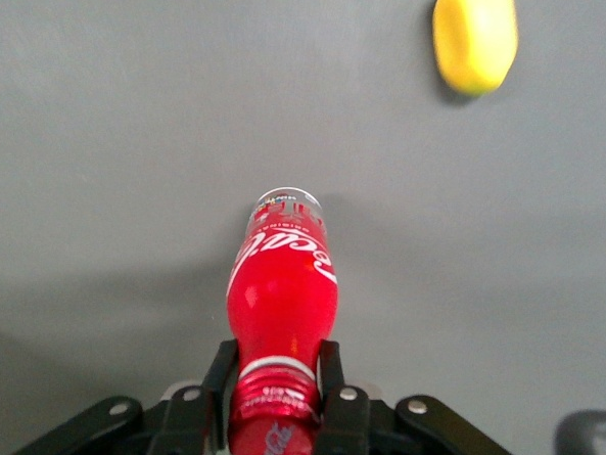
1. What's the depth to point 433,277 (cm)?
35.3cm.
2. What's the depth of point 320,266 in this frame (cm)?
17.4cm.
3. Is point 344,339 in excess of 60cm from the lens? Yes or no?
No.
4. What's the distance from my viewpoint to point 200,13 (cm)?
28.7cm.
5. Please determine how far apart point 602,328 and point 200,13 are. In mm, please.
458mm.
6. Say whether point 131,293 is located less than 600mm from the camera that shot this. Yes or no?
Yes.
